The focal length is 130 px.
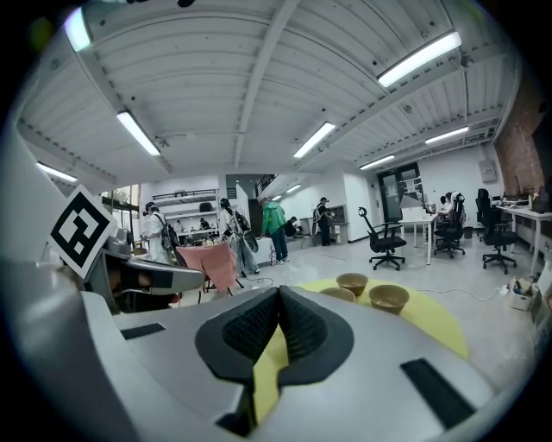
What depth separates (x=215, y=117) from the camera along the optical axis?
1.79 m

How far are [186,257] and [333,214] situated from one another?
4.48 meters

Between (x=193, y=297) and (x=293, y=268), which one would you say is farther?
(x=293, y=268)

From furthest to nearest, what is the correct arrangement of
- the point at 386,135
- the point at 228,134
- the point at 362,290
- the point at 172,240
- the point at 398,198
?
the point at 398,198 > the point at 386,135 > the point at 228,134 > the point at 172,240 > the point at 362,290

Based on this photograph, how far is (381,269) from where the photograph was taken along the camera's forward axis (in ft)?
6.04

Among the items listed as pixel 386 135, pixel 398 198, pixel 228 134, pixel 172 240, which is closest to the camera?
pixel 172 240

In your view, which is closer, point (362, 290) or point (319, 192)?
point (362, 290)

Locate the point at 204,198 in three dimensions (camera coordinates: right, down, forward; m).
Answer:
(-1.883, -0.629, 3.036)

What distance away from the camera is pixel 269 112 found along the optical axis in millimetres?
1917

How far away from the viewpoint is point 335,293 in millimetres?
387

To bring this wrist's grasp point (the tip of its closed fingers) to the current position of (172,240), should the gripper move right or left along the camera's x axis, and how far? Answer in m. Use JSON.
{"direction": "left", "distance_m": 1.728}

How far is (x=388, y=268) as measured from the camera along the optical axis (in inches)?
71.88

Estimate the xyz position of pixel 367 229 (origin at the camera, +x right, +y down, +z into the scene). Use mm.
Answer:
(3275, 234, 4277)

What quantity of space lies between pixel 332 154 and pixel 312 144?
5.705 ft

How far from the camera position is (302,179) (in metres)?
5.54

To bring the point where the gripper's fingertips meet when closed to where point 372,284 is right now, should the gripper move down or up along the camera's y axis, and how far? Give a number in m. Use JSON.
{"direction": "down", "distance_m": 0.195}

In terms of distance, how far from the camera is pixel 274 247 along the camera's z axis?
10.517ft

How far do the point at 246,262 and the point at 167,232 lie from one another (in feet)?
5.26

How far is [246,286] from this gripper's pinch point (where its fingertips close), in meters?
2.38

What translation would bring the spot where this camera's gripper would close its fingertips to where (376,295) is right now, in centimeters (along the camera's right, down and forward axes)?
(31.5, 17.7, 21.8)

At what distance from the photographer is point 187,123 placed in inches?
67.79

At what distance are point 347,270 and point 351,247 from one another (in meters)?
1.71

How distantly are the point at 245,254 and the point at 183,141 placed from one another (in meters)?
2.78

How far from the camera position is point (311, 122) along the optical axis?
2.25m

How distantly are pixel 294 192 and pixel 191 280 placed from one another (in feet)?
21.38

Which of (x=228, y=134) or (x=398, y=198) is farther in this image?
(x=398, y=198)

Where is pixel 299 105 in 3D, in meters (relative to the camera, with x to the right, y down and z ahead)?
(0.360, -2.028, 1.802)
